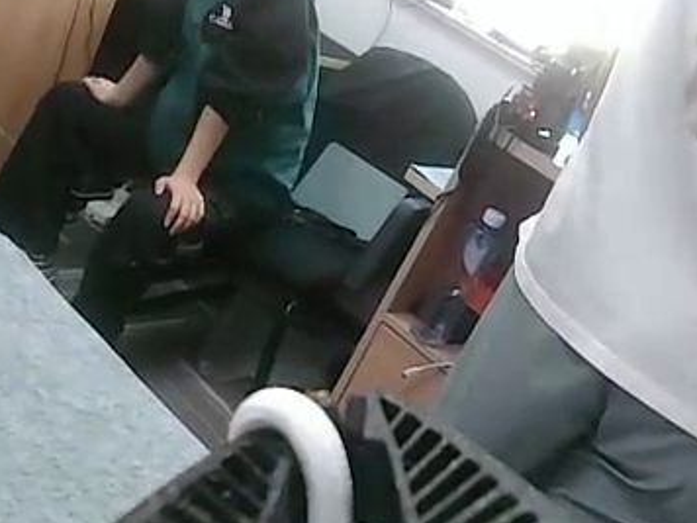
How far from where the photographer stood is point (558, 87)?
47.01 inches

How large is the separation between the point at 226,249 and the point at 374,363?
530 millimetres

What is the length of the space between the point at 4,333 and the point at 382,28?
5.522 ft

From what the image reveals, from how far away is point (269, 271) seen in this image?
5.773 ft

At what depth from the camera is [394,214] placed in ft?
5.473

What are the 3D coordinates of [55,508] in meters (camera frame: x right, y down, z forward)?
(-0.186, 0.157, 0.585)

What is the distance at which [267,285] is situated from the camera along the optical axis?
1.828 meters

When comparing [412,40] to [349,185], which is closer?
[349,185]

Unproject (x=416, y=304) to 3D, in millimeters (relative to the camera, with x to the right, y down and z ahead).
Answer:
(102, 65, 1334)

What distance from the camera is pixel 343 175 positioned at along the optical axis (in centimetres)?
182.4

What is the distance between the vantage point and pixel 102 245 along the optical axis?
1652 millimetres

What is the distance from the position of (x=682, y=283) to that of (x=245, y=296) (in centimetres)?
134.0

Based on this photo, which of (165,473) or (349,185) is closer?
(165,473)

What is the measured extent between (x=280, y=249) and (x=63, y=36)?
0.641m

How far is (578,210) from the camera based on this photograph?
0.830 meters

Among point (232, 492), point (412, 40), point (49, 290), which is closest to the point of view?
point (232, 492)

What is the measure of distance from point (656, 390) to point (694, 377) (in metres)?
0.035

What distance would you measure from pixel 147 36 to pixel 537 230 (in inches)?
45.27

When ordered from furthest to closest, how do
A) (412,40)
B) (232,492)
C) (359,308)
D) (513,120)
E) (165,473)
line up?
1. (412,40)
2. (359,308)
3. (513,120)
4. (165,473)
5. (232,492)

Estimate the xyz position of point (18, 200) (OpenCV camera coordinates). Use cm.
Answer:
(-67.6, -12.5, 188.1)

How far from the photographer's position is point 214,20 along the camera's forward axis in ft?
5.255

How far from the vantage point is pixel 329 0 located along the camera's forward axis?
2319 mm

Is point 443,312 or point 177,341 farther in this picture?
point 177,341
